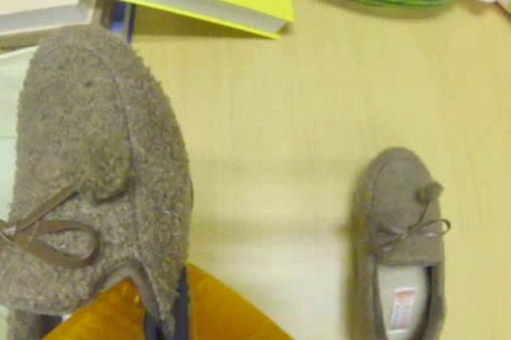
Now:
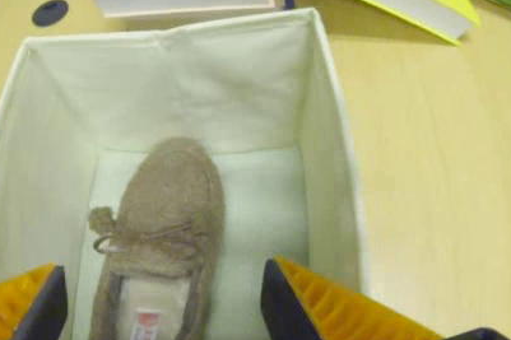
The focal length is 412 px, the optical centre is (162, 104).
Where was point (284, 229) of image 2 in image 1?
hidden
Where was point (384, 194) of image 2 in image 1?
hidden
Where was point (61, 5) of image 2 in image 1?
out of view
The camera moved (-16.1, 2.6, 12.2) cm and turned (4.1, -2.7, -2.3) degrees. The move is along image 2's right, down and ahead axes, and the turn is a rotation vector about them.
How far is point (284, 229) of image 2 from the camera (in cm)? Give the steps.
Same point in image 1: hidden, so can't triangulate
Depth by eye ≈ 30.4 cm
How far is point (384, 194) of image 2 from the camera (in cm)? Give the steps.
Same point in image 1: hidden, so can't triangulate
Depth by eye ≈ 30.5 cm
